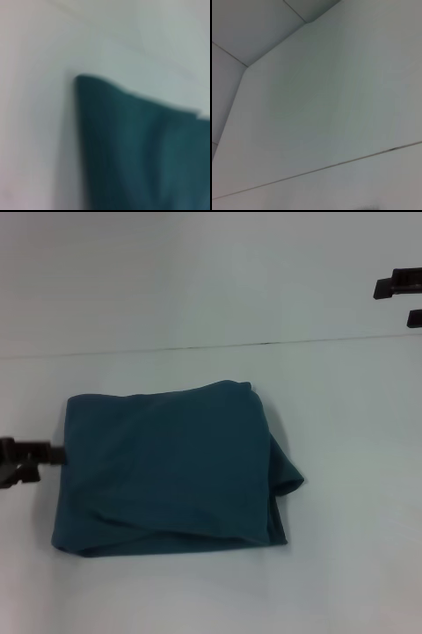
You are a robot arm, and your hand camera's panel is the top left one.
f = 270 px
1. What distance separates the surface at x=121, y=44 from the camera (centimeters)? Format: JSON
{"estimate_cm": 43.7}
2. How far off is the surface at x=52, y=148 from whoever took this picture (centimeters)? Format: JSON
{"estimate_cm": 25.5}
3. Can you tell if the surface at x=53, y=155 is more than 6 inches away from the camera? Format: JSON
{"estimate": true}
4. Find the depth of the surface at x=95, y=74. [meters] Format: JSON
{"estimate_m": 0.355}
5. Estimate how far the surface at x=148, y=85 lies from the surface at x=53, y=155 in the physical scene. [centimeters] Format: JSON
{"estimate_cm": 23.7}
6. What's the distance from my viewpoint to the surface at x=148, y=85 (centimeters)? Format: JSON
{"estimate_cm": 44.1}
